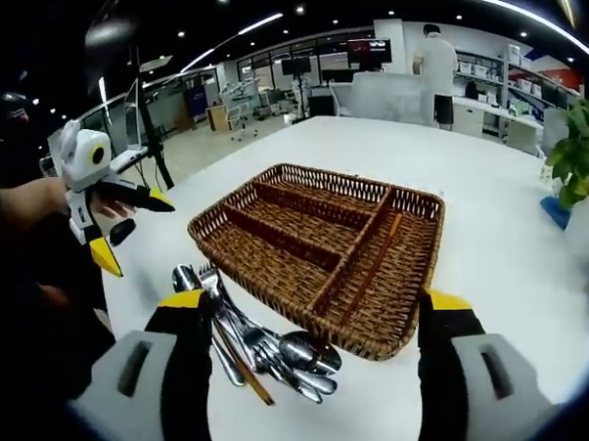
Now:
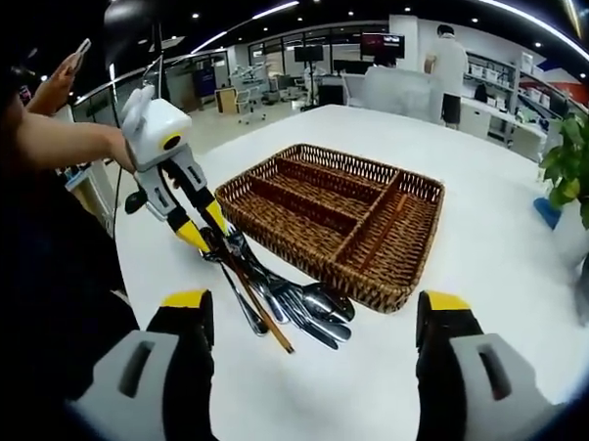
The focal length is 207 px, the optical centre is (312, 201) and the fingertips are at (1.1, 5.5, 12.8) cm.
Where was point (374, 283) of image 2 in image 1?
[359, 336]
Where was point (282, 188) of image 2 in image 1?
[257, 219]
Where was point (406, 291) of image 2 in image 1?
[399, 346]
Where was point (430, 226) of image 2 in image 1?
[431, 250]
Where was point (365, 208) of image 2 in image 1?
[353, 236]
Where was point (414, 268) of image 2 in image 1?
[412, 305]
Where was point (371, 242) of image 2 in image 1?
[360, 278]
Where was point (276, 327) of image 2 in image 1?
[254, 377]
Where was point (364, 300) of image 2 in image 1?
[351, 350]
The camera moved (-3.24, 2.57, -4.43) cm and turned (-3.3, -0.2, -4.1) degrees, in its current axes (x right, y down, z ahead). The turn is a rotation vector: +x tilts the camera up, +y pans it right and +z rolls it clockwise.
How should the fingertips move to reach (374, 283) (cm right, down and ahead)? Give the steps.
Match in image 1: (359, 336)
Lens distortion: too large to triangulate
Depth by eye ≈ 19.5 cm
Right of the camera ≈ 6.3 cm
Down from the camera ≈ 8.4 cm
From the fingertips = (right, down, depth) − fingertips = (6.3, 8.4, 19.5) − (1.1, 5.5, 12.8) = (5.2, 2.9, 6.7) cm
Would closing now pinch that exact spot? no
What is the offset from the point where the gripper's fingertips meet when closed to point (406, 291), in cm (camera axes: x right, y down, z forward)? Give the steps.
Match in image 1: (399, 346)
Lens distortion: too large to triangulate
Depth by eye ≈ 18.4 cm
Right of the camera ≈ 9.7 cm
Down from the camera ≈ 9.3 cm
From the fingertips = (right, down, depth) − fingertips = (9.7, 9.3, 18.4) − (1.1, 5.5, 12.8) = (8.6, 3.8, 5.6) cm
Would closing now pinch that exact spot? no
